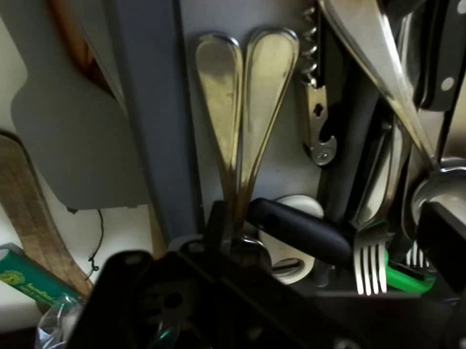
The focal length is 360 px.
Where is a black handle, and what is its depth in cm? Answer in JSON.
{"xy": [302, 232], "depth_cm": 23.4}
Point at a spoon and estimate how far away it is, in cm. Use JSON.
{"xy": [461, 189], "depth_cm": 22.9}
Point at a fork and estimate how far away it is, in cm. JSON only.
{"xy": [370, 269], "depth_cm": 25.5}
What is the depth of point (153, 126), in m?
0.153
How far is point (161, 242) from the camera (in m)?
0.265
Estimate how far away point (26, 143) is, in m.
0.184
